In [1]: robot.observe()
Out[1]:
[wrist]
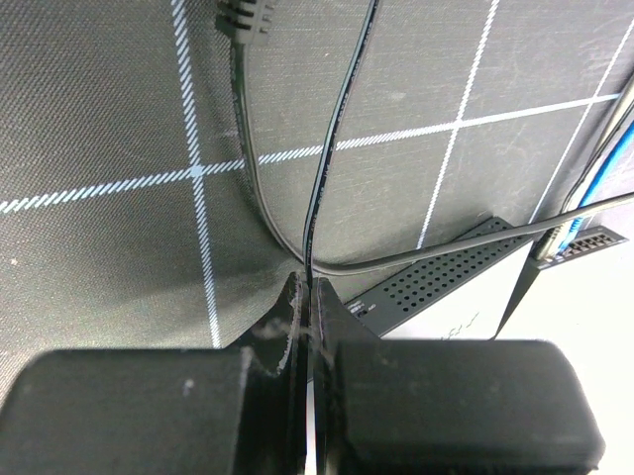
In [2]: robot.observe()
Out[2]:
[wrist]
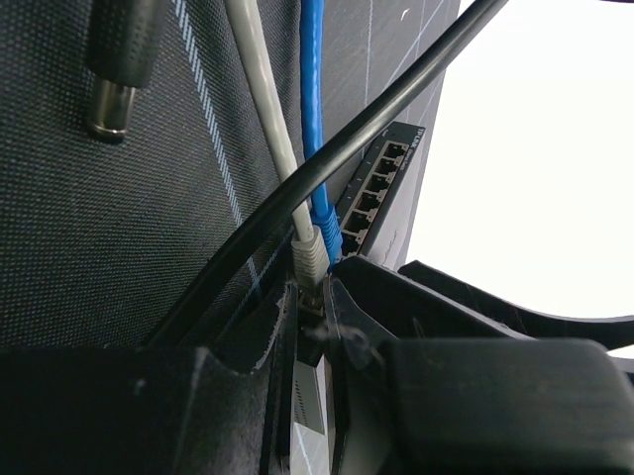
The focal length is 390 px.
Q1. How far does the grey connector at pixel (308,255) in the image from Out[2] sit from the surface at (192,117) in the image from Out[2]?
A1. The distance is about 7cm.

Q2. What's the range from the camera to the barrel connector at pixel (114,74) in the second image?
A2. I'd estimate 5cm.

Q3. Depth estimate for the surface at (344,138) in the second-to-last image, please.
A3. The camera is 13cm from the surface at (344,138) in the second-to-last image.

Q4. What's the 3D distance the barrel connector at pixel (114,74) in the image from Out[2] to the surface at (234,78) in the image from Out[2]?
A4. Straight line: 4cm.

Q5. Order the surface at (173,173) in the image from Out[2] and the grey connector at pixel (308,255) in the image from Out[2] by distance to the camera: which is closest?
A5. The surface at (173,173) in the image from Out[2] is the nearer one.

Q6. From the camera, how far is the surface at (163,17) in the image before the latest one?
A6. I'd say 8cm.

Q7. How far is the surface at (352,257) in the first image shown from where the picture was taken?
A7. Looks like 17cm.

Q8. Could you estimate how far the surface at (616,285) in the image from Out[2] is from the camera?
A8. Roughly 58cm.

